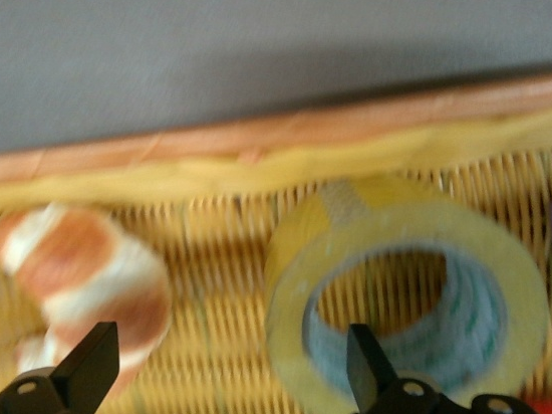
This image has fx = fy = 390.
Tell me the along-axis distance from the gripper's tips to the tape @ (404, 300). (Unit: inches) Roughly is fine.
2 inches
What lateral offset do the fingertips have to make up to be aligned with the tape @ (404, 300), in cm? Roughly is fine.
right 9 centimetres
